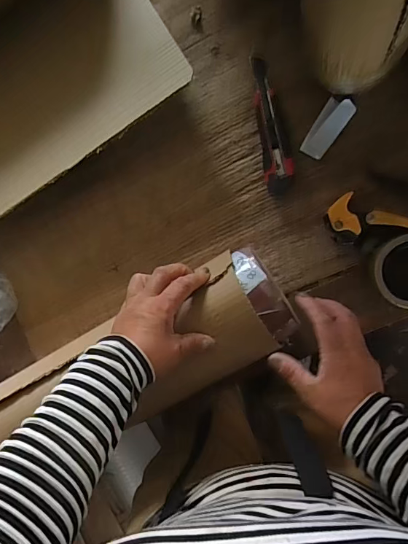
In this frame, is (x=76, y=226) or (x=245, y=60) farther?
(x=76, y=226)

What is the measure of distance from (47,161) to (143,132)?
0.467 ft

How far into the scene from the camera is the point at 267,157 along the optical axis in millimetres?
561

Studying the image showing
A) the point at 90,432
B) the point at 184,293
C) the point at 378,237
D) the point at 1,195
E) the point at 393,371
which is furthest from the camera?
the point at 393,371

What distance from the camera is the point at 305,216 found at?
56.4 centimetres

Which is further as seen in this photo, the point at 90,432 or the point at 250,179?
the point at 250,179

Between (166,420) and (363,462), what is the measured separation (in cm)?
36.3

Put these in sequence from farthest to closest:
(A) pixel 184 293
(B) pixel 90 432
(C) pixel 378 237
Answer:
(C) pixel 378 237
(A) pixel 184 293
(B) pixel 90 432

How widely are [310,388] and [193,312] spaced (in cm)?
14.7

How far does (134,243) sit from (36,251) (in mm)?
155

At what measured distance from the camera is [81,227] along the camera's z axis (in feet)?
2.05

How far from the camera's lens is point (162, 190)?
1.978 feet

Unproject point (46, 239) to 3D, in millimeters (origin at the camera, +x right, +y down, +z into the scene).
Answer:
(-240, -49, 630)

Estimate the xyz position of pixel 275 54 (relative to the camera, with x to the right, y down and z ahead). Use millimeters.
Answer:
(95, -291, 553)

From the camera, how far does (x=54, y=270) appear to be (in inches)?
24.86

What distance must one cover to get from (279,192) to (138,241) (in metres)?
0.21

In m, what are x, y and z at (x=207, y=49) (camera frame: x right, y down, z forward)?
(0.005, -0.312, 0.580)

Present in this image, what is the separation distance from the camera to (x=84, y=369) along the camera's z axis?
389mm

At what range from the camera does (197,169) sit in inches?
23.38

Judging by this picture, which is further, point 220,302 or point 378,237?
point 378,237

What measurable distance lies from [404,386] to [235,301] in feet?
3.04

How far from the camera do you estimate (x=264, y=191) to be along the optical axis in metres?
0.57

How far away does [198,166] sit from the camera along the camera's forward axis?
59.3 cm
